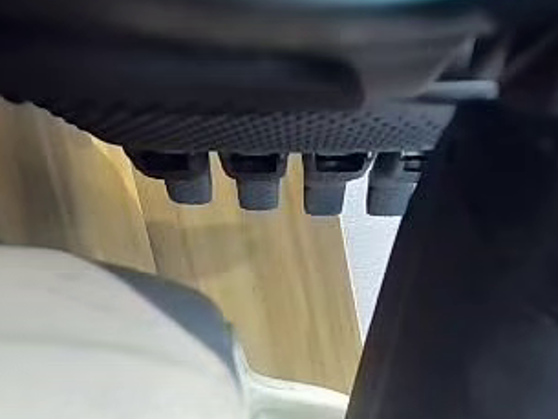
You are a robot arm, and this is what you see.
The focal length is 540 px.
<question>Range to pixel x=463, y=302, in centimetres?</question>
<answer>around 5.2 centimetres</answer>
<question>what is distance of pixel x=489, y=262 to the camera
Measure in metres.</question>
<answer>around 0.051 metres</answer>
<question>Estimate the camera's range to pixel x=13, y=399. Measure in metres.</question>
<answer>around 0.075 metres</answer>
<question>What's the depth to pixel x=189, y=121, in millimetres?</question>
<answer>around 70 millimetres</answer>
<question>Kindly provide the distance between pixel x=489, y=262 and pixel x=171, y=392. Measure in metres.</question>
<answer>around 0.057 metres</answer>
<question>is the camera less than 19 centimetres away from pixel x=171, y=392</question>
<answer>yes</answer>
